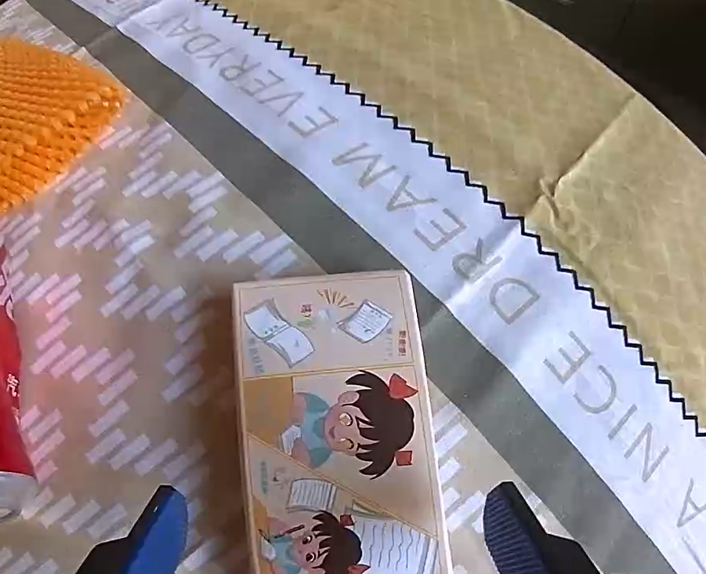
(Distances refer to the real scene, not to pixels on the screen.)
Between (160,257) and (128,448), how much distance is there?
69 millimetres

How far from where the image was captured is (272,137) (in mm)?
194

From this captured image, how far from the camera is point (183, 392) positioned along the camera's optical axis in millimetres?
147

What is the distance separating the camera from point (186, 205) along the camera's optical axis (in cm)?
17.8

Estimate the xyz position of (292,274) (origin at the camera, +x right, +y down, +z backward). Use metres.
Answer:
(-0.021, -0.004, -0.167)

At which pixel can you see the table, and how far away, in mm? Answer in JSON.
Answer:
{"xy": [686, 232], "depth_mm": 193}

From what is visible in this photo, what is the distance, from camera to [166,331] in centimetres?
15.5

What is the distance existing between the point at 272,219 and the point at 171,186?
4.6 centimetres

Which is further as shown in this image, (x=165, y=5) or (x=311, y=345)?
(x=165, y=5)

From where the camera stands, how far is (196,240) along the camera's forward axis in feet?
0.561

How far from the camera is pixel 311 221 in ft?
0.581

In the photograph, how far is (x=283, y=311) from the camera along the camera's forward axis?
14.7 centimetres

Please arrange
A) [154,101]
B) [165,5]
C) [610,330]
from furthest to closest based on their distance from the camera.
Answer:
[165,5], [154,101], [610,330]

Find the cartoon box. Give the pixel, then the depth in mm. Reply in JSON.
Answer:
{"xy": [342, 436], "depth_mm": 130}

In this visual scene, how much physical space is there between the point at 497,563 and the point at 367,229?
121mm

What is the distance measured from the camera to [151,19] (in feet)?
0.778

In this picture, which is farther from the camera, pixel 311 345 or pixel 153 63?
pixel 153 63

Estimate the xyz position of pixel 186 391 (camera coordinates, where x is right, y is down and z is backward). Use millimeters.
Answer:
(-54, 33, -147)

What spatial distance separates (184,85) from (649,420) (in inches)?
9.72
